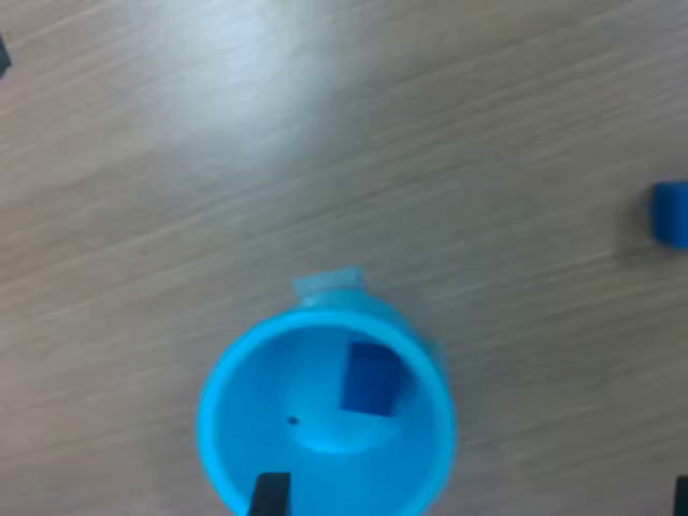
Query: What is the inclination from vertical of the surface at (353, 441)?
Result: 69°
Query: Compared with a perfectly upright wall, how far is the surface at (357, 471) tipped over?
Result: 5°
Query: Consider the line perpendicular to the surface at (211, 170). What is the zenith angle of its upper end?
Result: 0°
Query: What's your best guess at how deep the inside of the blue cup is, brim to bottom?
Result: 0.070 m
